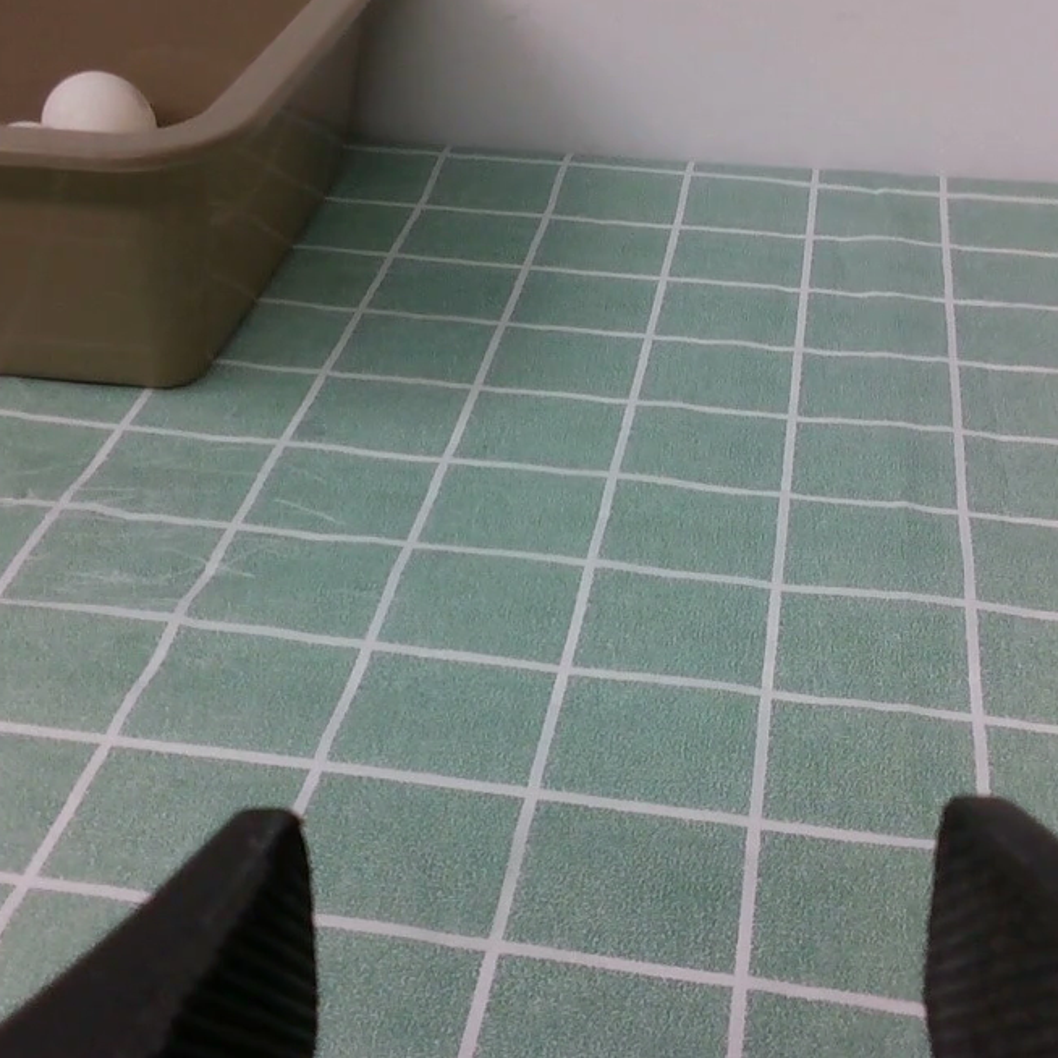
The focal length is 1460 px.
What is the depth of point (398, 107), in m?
0.586
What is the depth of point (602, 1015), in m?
0.274
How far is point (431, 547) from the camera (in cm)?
38.4
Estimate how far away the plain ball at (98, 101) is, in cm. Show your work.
True span ~ 3.5 cm
Endpoints: (46, 101), (148, 101)
Apparent span = 148 - 46 = 102 px
Distance = focal length * true span / apparent span = 1460 * 3.5 / 102 = 50.1 cm
